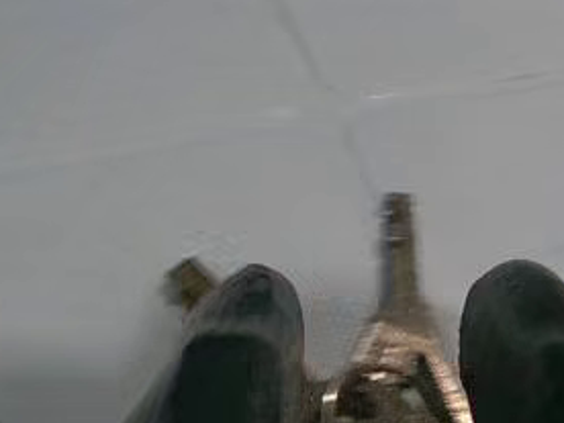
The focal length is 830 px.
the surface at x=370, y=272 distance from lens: 5.7 inches
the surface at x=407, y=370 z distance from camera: 4.8 inches
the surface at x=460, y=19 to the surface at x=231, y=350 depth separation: 5.7 inches
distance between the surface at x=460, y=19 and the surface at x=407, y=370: 4.9 inches
